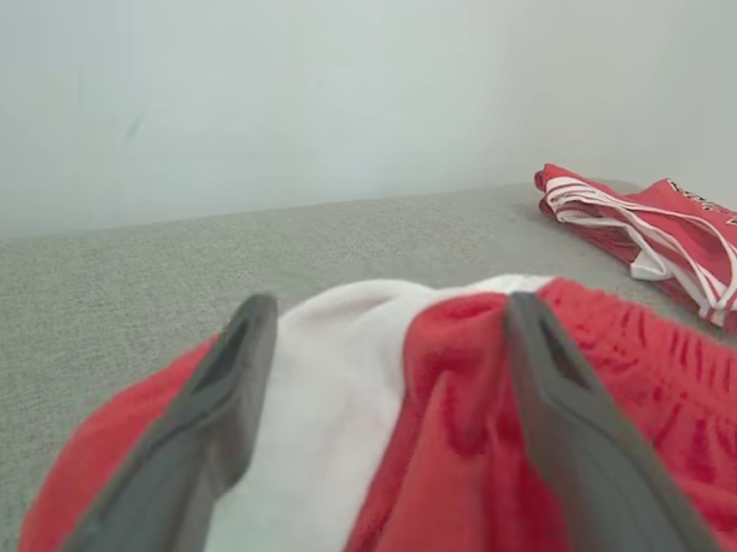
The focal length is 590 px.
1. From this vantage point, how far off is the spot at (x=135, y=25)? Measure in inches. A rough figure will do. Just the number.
17
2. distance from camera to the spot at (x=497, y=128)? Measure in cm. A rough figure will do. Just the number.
68
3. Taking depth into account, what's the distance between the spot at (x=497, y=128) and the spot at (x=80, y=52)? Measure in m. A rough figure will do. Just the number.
0.44
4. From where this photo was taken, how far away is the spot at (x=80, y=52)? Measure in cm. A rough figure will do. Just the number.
42
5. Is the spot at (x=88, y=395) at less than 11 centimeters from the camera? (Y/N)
N
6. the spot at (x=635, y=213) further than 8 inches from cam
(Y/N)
Y
